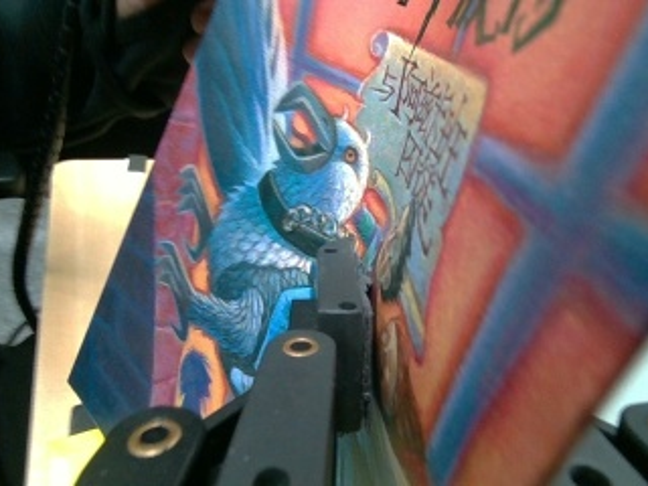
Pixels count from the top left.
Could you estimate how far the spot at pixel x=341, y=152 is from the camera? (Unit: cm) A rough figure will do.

12

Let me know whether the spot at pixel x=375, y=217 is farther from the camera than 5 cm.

Yes.

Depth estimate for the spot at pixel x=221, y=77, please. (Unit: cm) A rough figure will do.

16

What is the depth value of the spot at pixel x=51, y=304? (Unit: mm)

323

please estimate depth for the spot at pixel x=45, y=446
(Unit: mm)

239

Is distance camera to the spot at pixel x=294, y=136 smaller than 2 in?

No.

